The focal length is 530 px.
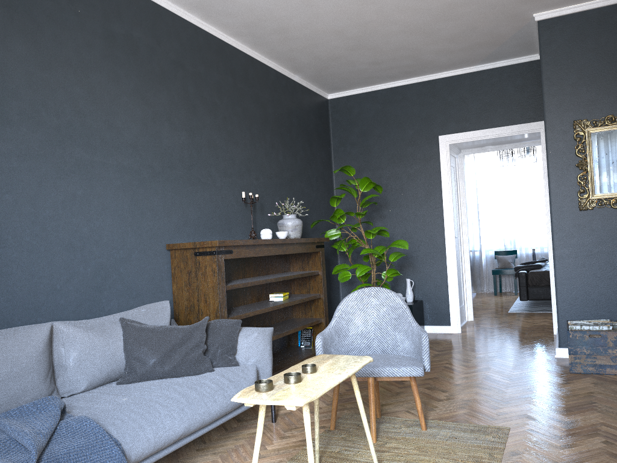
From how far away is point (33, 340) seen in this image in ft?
8.18

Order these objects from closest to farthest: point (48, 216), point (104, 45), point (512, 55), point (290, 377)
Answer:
point (290, 377) < point (48, 216) < point (104, 45) < point (512, 55)

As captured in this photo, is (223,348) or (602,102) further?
(602,102)

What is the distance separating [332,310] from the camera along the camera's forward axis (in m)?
6.51

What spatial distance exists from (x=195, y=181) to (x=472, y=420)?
8.65 feet

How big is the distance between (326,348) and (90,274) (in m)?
1.49

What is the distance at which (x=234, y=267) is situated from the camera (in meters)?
4.56

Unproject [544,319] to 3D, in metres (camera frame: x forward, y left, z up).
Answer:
(6.69, -2.95, -1.00)

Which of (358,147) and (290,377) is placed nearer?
(290,377)

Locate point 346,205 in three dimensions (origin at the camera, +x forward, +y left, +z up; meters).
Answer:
(6.72, -0.47, 0.44)

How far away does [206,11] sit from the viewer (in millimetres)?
4243

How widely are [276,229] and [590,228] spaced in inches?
112

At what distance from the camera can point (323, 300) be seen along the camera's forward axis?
17.3 ft

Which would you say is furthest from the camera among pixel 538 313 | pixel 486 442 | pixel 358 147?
pixel 538 313

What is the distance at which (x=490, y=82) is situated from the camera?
5.95 m

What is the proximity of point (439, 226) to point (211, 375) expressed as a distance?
396cm

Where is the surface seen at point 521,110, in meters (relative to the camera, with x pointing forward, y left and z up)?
(5.82, -2.32, 1.41)

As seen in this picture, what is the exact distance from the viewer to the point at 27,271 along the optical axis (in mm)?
2862

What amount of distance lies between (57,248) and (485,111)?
15.5 ft

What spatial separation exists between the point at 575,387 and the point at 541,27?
3.05m

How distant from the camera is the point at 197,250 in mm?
3772

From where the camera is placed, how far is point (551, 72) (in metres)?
4.65

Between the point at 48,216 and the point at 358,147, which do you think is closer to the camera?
the point at 48,216
